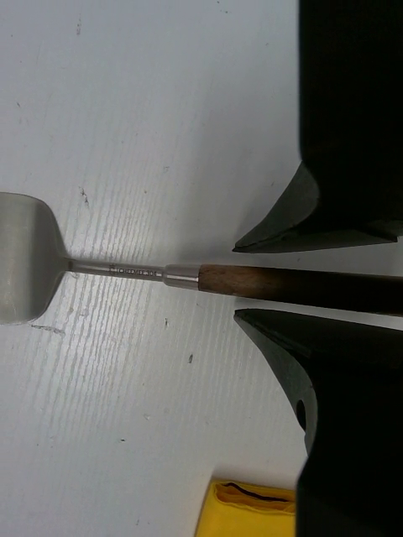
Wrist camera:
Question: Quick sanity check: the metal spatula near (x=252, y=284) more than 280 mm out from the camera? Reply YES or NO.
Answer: NO

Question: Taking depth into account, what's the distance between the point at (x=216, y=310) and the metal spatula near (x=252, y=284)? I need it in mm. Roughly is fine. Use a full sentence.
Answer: distance from the point at (x=216, y=310) to the metal spatula near (x=252, y=284) is roughly 32 mm

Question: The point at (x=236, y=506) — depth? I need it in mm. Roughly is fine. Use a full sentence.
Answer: The distance from the camera to the point at (x=236, y=506) is 152 mm.

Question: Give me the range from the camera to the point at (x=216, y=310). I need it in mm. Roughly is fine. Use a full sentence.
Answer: The point at (x=216, y=310) appears at a camera distance of 163 mm.

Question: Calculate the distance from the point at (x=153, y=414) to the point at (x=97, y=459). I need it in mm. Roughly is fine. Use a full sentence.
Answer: The Euclidean distance from the point at (x=153, y=414) to the point at (x=97, y=459) measures 34 mm.

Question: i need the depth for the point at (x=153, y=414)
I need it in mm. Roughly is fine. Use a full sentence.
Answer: From the viewpoint of this photo, the point at (x=153, y=414) is 161 mm away.

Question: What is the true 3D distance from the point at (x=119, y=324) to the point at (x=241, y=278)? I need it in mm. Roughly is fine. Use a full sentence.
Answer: Measured in 3D, the distance from the point at (x=119, y=324) to the point at (x=241, y=278) is 63 mm.

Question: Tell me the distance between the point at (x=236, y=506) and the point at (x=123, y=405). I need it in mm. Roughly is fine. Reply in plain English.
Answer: Straight-line distance, the point at (x=236, y=506) to the point at (x=123, y=405): 71 mm.

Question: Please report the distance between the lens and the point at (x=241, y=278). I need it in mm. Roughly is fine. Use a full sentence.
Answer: The depth of the point at (x=241, y=278) is 138 mm.

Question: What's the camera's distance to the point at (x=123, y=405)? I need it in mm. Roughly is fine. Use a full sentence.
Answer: In camera coordinates, the point at (x=123, y=405) has a depth of 159 mm.

